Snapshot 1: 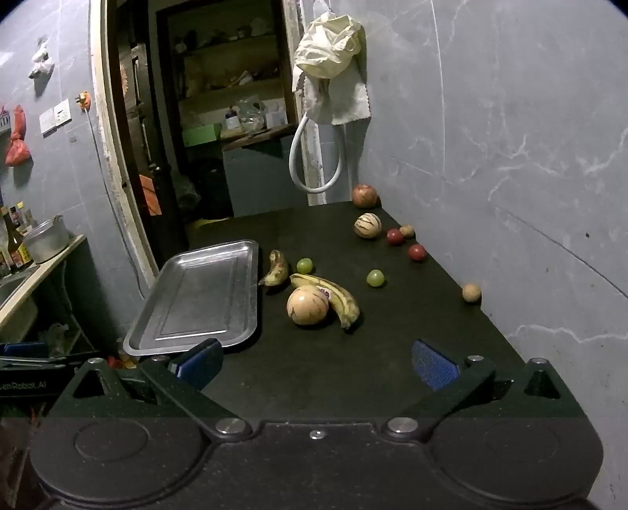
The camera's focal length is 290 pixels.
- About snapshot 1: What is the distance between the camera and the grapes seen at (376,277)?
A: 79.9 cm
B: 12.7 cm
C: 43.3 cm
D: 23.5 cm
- C
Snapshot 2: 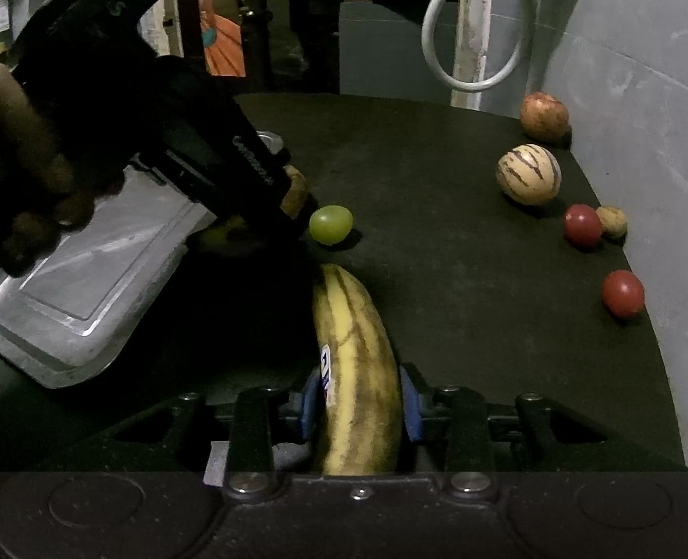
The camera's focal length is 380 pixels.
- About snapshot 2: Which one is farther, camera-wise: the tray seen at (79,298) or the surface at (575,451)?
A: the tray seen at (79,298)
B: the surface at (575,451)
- A
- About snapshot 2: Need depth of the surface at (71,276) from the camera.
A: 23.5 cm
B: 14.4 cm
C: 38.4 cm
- A
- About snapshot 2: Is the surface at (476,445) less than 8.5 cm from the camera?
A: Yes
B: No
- A
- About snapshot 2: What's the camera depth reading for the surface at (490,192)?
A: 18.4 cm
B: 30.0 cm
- B
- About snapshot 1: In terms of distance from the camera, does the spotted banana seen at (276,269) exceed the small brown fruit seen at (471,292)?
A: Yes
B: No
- A
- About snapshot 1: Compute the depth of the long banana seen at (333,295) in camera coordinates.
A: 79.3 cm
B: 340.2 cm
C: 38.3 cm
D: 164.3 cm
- C
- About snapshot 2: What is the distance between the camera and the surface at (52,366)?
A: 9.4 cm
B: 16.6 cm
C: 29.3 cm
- B
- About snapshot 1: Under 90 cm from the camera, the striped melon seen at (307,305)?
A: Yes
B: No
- A
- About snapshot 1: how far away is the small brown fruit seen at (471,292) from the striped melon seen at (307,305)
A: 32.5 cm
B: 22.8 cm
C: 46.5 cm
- B
